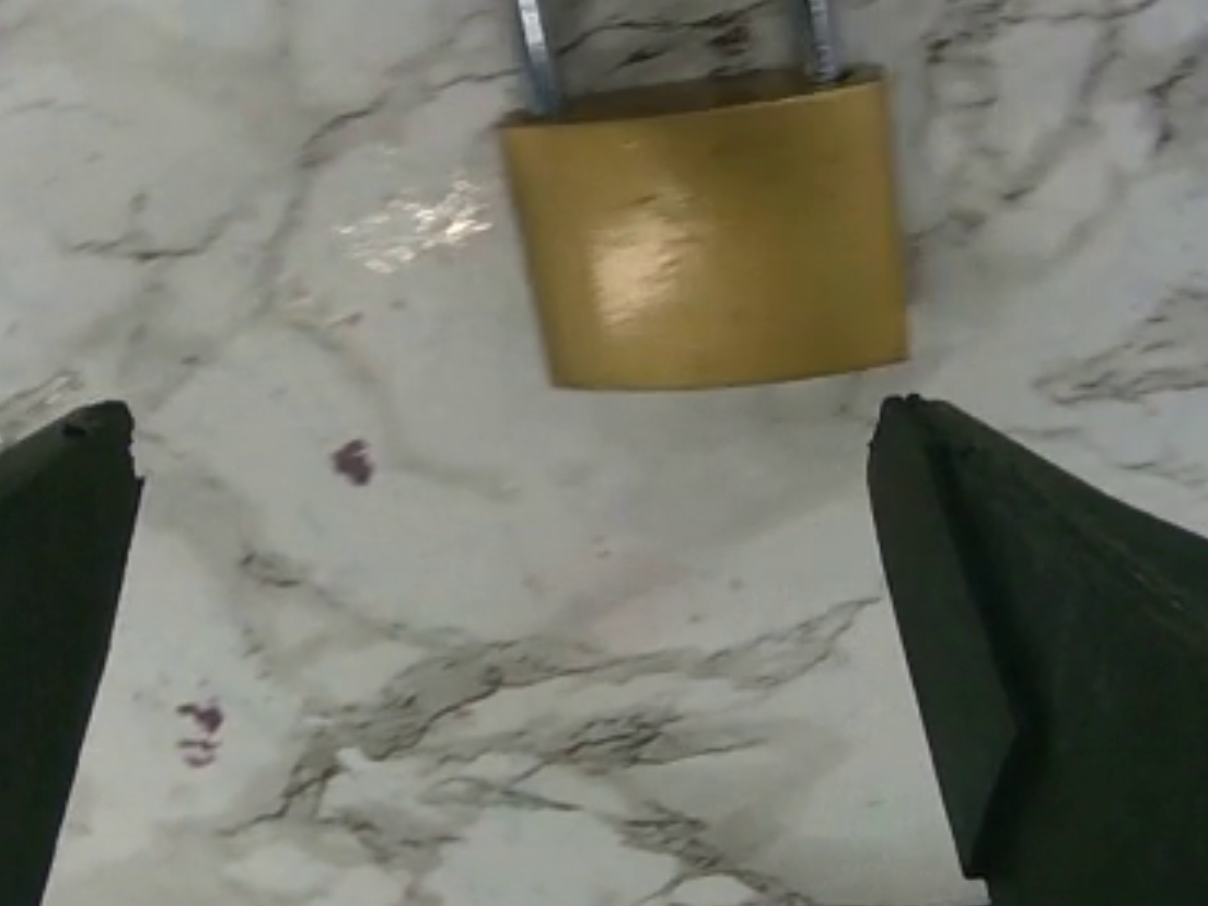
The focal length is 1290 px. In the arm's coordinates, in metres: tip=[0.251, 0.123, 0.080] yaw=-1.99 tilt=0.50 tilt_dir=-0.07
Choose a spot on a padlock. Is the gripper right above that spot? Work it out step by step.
Padlock: pixel (707, 224)
Going straight down, the gripper lands at: (588, 262)
Gap right in the image: about 0.018 m
Gap up in the image: about 0.008 m
Image right, in the arm's axes = (cos(yaw), sin(yaw)) = (cos(-1.99), sin(-1.99)) = (-0.407, -0.913)
Image up, in the arm's axes = (-sin(yaw), cos(yaw)) = (0.913, -0.407)
Move = gap right * image right + gap up * image up = 0.018 * (-0.407, -0.913) + 0.008 * (0.913, -0.407) = (0.000, -0.020) m
Goal = tip + move = (0.251, 0.123) + (0.000, -0.020) = (0.251, 0.103) m
Length of the move = sqrt(0.000^2 + (-0.020)^2) = 0.02000 m
Lined up (within 0.02 m)? 0.02000 >= 0.02, so no
